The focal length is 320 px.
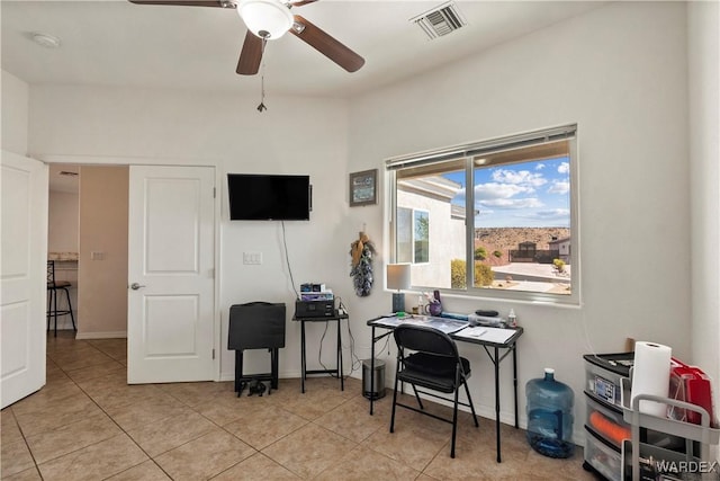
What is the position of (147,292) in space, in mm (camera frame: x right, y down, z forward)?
(-2115, 516, 3189)

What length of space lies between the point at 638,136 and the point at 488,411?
2.21m

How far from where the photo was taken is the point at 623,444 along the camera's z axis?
1497 mm

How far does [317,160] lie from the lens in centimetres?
345

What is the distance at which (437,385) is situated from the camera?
2.13m

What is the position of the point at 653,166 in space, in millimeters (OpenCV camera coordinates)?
(1805, -457, 1970)

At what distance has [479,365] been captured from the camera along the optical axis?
2.61m

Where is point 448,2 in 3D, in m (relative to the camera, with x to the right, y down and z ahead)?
(0.58, -1.56, 2.10)

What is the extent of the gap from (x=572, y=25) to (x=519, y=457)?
296 centimetres

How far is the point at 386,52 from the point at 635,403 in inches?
110

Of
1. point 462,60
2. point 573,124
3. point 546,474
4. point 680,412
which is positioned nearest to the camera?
point 680,412

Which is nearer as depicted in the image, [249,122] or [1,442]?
[1,442]

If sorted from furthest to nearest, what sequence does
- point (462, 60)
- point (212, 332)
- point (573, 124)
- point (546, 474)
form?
point (212, 332)
point (462, 60)
point (573, 124)
point (546, 474)

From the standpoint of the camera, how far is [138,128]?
3215mm

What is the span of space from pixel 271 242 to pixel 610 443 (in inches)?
119

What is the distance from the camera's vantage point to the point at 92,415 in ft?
8.45

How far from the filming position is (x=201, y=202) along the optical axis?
328 centimetres

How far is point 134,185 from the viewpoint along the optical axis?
3.19 meters

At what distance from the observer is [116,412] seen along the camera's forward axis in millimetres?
2611

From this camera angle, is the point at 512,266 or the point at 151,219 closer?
the point at 512,266

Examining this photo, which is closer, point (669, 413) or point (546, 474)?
point (669, 413)

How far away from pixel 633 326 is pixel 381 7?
2639 millimetres

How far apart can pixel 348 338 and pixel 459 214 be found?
5.60 ft
